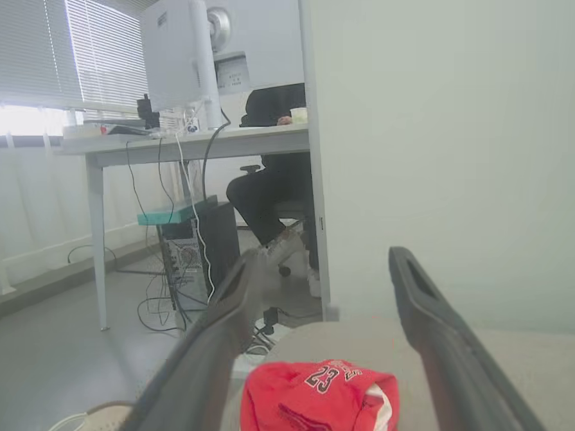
Input: Need depth of the spot at pixel [170, 242] from the camera.
Output: 1508 mm
Input: What's the depth to the spot at pixel [412, 187]?
Output: 772 mm
Input: ok so the person at pixel [270, 182] and the garment at pixel [321, 406], which one is further away from the camera in this shot
Output: The person
Input: what is distance of the spot at pixel [213, 212] to the camera
Output: 1632 mm
Input: Give me the range from the camera to the spot at pixel [537, 190].
Output: 655 mm
